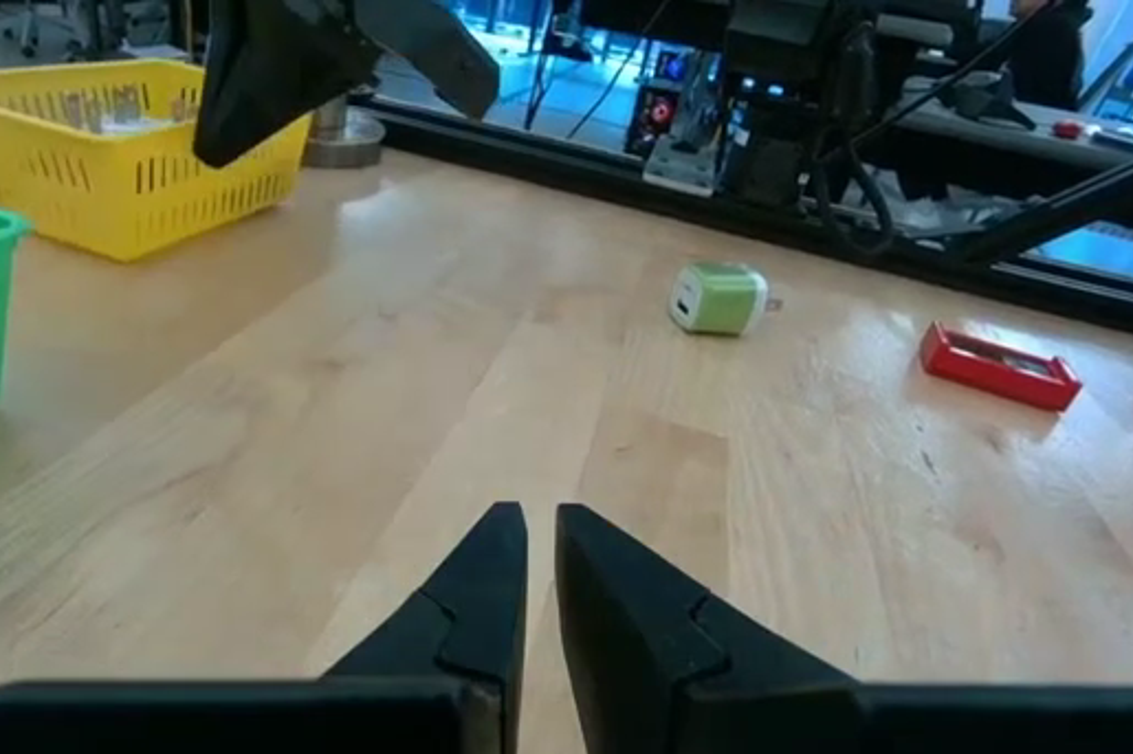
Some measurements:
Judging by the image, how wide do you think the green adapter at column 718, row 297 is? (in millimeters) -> 33 mm.
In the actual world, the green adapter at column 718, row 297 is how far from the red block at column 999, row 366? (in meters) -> 0.141 m.
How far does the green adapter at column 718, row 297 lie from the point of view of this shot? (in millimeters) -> 332 mm.
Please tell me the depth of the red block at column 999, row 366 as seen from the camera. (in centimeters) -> 33.8 cm.
